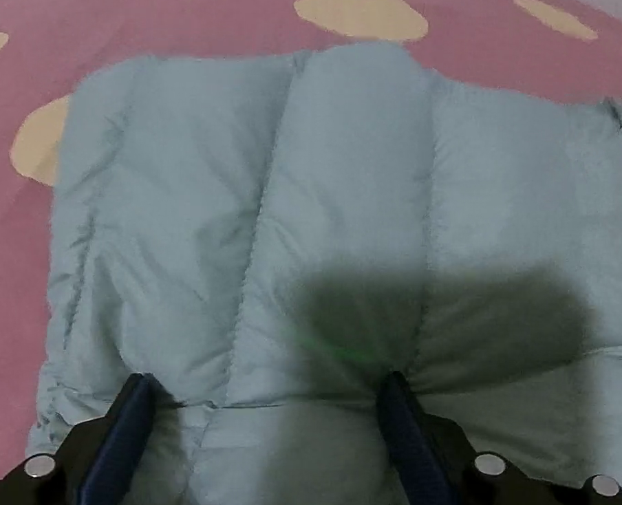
please estimate depth for pixel (521, 274)
[mm] Format: JSON Answer: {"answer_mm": 125}
what is distance of the folded puffer jacket at (336, 190) to the camera
[mm] Format: JSON Answer: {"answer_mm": 126}
Guess how far pixel (168, 6) is from the lens. [mm] Format: JSON Answer: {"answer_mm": 307}
For pixel (330, 101) and pixel (200, 361), whose distance to the camera is larger? Format: JSON Answer: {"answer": "pixel (330, 101)"}
Quick one: depth of pixel (5, 3), in mm? Format: JSON Answer: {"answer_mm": 375}
If I'm looking through this camera, how far away is pixel (606, 420), in mm? Format: JSON Answer: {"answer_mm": 107}
